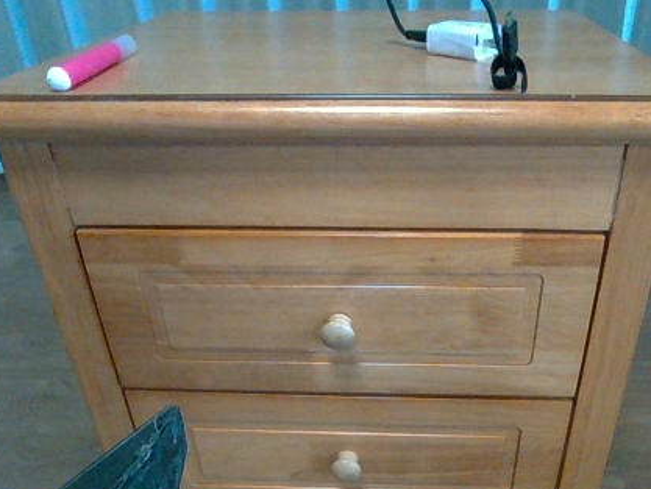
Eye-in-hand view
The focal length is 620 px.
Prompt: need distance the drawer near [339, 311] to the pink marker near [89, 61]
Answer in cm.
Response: 24.8

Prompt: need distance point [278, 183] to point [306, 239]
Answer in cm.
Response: 4.4

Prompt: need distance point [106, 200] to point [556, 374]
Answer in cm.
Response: 35.6

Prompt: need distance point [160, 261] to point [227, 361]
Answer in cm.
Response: 9.8

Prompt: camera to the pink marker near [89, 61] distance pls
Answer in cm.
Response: 45.5

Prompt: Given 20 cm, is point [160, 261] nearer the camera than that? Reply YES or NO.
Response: NO.

